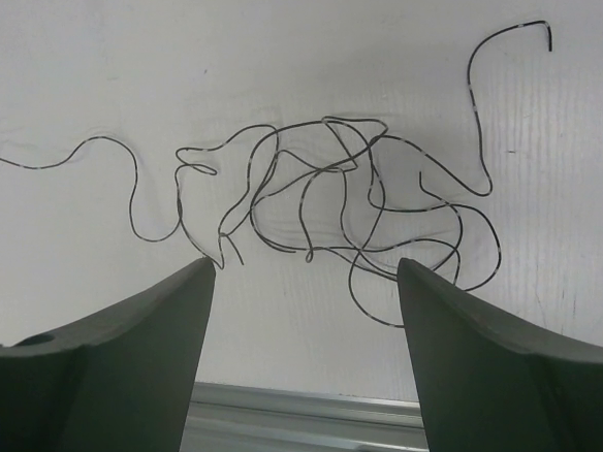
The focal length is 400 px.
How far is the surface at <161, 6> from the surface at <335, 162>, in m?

My estimate is 0.170 m.

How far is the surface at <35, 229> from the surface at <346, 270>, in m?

My estimate is 0.302 m.

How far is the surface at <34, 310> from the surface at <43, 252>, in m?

My estimate is 0.071 m.

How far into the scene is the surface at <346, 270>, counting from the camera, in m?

The camera is 0.291 m from the surface at <346, 270>.

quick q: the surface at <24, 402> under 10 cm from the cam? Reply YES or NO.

YES

